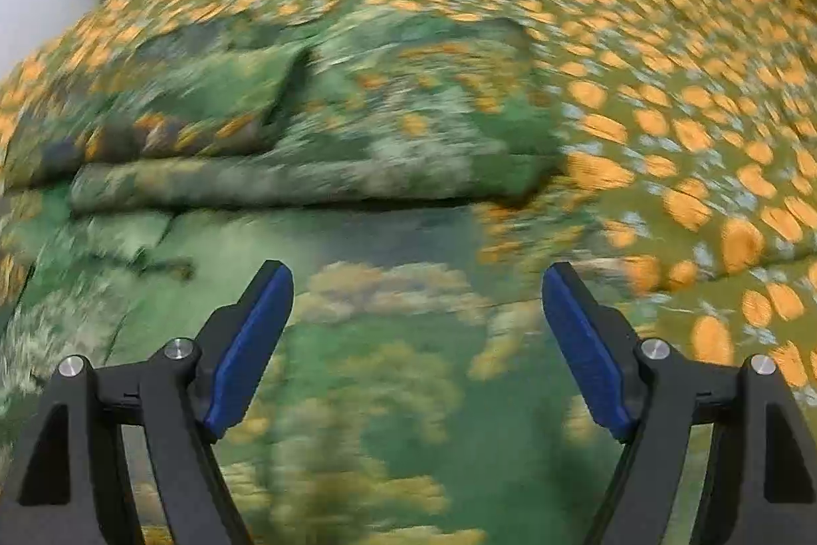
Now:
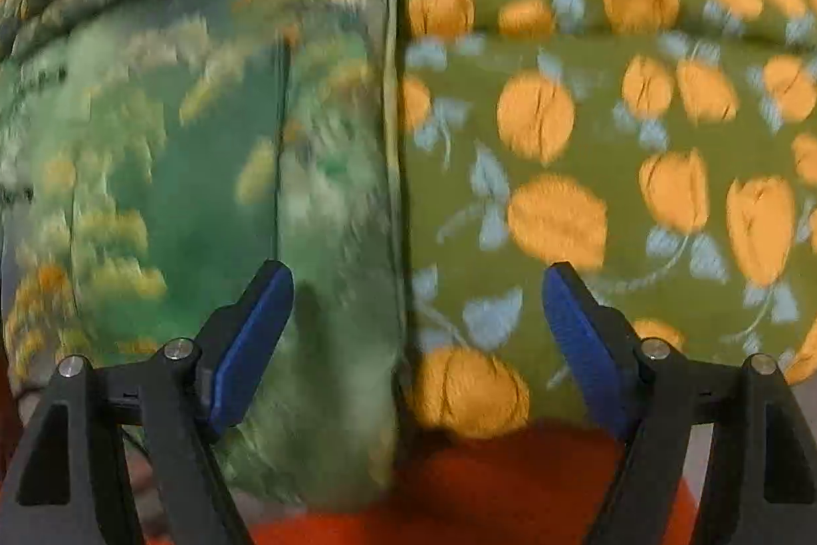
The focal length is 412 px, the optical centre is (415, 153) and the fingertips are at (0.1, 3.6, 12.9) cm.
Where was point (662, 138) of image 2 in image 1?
[772, 337]
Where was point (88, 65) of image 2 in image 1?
[245, 275]
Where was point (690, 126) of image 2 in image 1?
[783, 324]
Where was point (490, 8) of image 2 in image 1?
[665, 269]
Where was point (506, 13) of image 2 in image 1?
[673, 271]
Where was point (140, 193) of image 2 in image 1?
[429, 456]
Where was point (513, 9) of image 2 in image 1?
[678, 268]
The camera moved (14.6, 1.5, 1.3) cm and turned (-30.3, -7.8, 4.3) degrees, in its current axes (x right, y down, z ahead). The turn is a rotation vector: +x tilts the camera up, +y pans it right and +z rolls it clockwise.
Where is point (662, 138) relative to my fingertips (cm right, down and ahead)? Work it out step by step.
In image 1: (772, 337)
Lens distortion: too large to triangulate
Depth ≈ 15.0 cm
Right of the camera ≈ 10.4 cm
Down from the camera ≈ -0.6 cm
From the fingertips = (right, down, depth) - fingertips = (10.4, -0.6, 15.0) - (0.1, 3.6, 12.9) = (10.3, -4.2, 2.1) cm
Between the fingers? no
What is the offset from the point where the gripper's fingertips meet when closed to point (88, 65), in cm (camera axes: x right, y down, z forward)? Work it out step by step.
In image 1: (245, 275)
Lens distortion: too large to triangulate
Depth ≈ 18.7 cm
Right of the camera ≈ -19.9 cm
Down from the camera ≈ -5.3 cm
From the fingertips = (right, down, depth) - fingertips = (-19.9, -5.3, 18.7) - (0.1, 3.6, 12.9) = (-20.0, -8.9, 5.8) cm
Between the fingers? no
